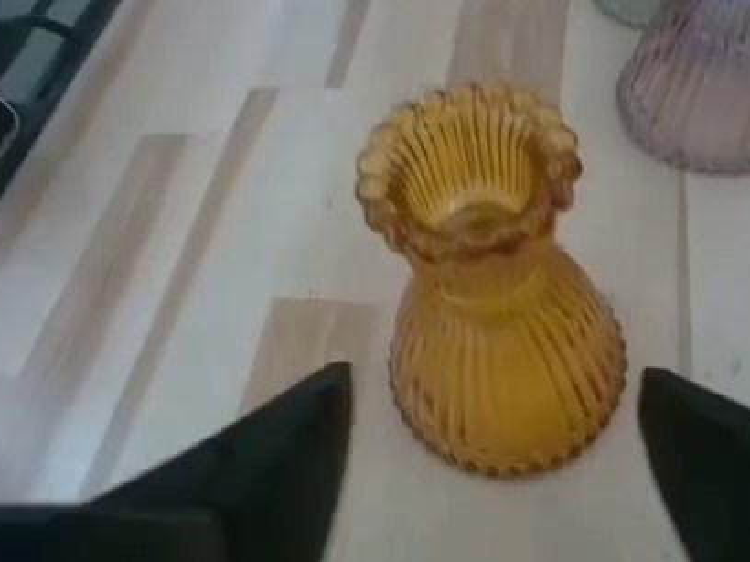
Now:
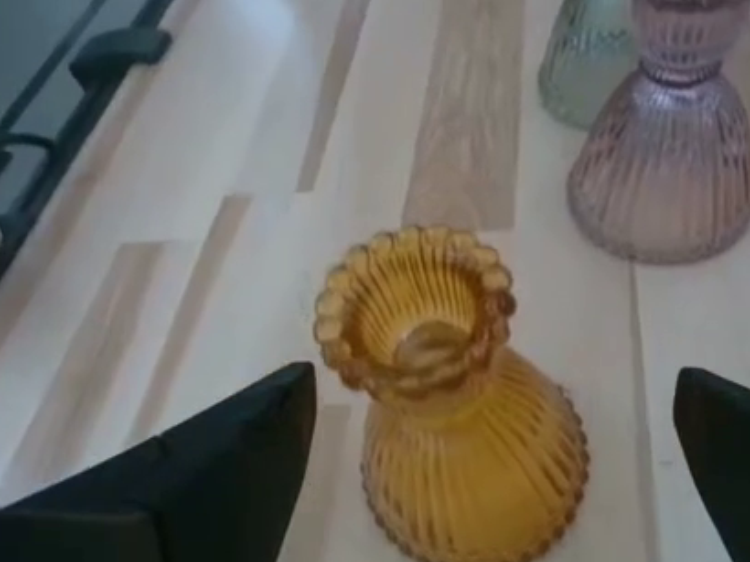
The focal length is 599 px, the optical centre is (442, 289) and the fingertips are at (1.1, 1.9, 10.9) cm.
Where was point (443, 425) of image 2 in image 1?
[485, 311]
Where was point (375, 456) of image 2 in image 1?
[408, 345]
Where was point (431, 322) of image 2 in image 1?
[478, 201]
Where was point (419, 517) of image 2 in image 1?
[450, 412]
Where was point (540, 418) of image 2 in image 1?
[589, 318]
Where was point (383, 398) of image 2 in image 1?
[431, 257]
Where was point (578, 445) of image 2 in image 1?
[618, 352]
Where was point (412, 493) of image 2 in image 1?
[445, 386]
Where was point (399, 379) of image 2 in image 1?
[449, 240]
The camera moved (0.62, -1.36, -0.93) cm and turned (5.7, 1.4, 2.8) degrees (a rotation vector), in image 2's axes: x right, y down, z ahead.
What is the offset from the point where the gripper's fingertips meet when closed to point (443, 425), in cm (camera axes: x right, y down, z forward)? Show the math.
In image 1: (485, 311)
Lens distortion: small
Without the rotation = (485, 311) rotated by (-5.7, -1.4, -2.8) degrees = (473, 369)
Disparity in y = 369 - 425 = -56 px
Pixels from centre = 369 - 289 = 80 px
Depth = (focal length × move down - pixels from centre × move ahead) / disparity = (599 × (-1.36) - 80 × (-0.93)) / (-56) = (-814.64 - (-74.4)) / (-56) = -740.24 / (-56) = 13.2 cm
Right of the camera = (x - centre x) × depth / focal length = (443 - 442) × 13.2 / 599 = 0.0 cm
Down from the camera = (y - centre y) × depth / focal length = (425 - 289) × 13.2 / 599 = 3.0 cm
From the fingertips = (right, down, depth) - fingertips = (0.0, 3.0, 13.2) - (1.1, 1.9, 10.9) = (-1.1, 1.1, 2.3) cm
Would the fingertips close on that exact spot? no
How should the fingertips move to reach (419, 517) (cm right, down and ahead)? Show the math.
In image 1: (450, 412)
Lens distortion: small
Without the rotation = (450, 412) rotated by (-5.7, -1.4, -2.8) degrees = (443, 475)
Disparity in y = 475 - 517 = -42 px
Pixels from centre = 475 - 289 = 186 px
Depth = (focal length × move down - pixels from centre × move ahead) / disparity = (599 × (-1.36) - 186 × (-0.93)) / (-42) = (-814.64 - (-172.98)) / (-42) = -641.66 / (-42) = 15.3 cm
Right of the camera = (x - centre x) × depth / focal length = (419 - 442) × 15.3 / 599 = -0.6 cm
Down from the camera = (y - centre y) × depth / focal length = (517 - 289) × 15.3 / 599 = 5.8 cm
From the fingertips = (right, down, depth) - fingertips = (-0.6, 5.8, 15.3) - (1.1, 1.9, 10.9) = (-1.7, 3.9, 4.4) cm
Would the fingertips close on that exact spot? no
